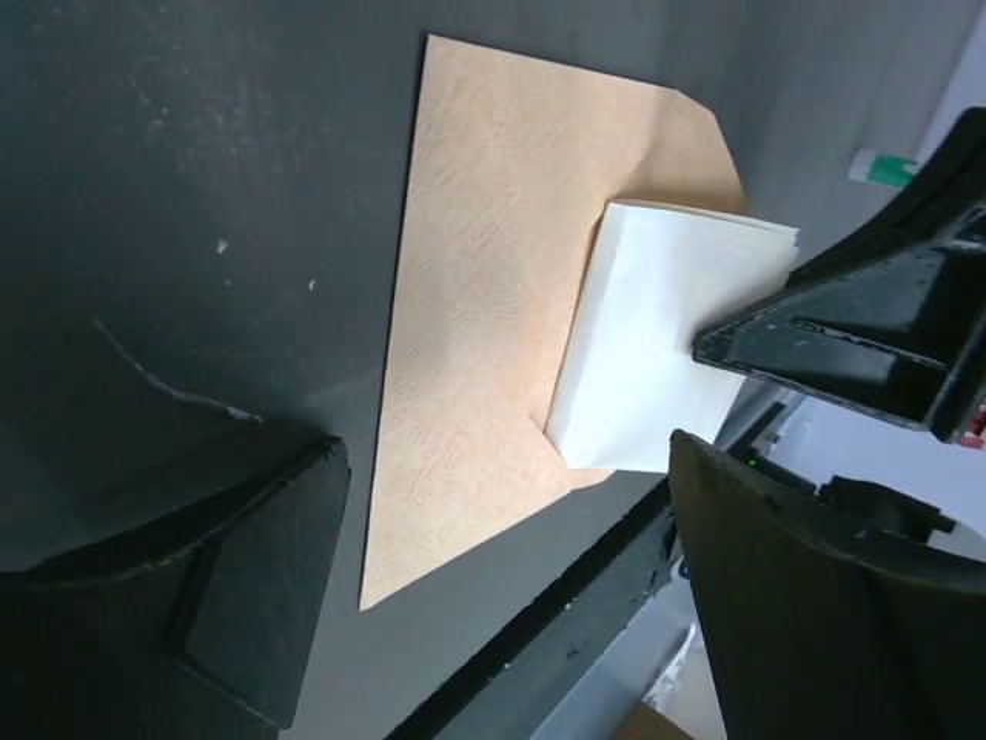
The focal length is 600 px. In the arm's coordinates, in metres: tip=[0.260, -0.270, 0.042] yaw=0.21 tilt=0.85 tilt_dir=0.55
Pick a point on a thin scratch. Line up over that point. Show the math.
Thin scratch: pixel (148, 376)
Going straight down, the gripper lands at: (421, 395)
Error right in the image ≈ -0.061 m
Error up in the image ≈ 0.040 m
Image right, in the arm's axes = (cos(yaw), sin(yaw)) = (cos(0.21), sin(0.21)) = (0.978, 0.208)
Image up, in the arm's axes = (-sin(yaw), cos(yaw)) = (-0.208, 0.978)
Move = error right × image right + error up × image up = -0.061 × (0.978, 0.208) + 0.040 × (-0.208, 0.978) = (-0.068, 0.026) m
Target = tip + move = (0.260, -0.270) + (-0.068, 0.026) = (0.192, -0.244) m
Distance to move = √((-0.068)² + 0.026²) = 0.073 m
Already lined up (within 0.02 m)? 0.073 ≥ 0.02, so no
